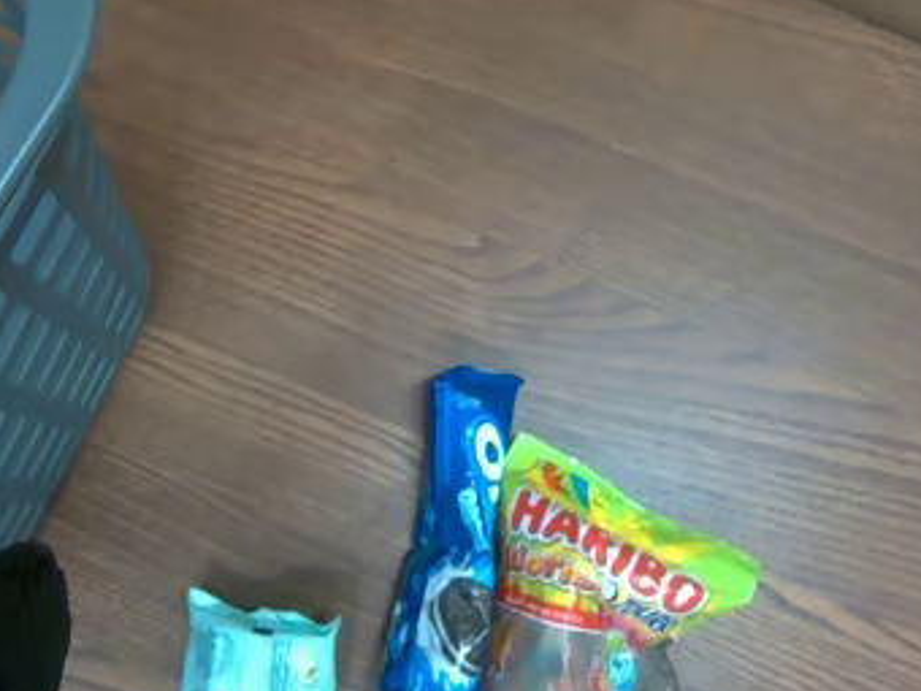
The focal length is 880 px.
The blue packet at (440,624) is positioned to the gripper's left.
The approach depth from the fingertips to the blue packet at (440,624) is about 10 in.
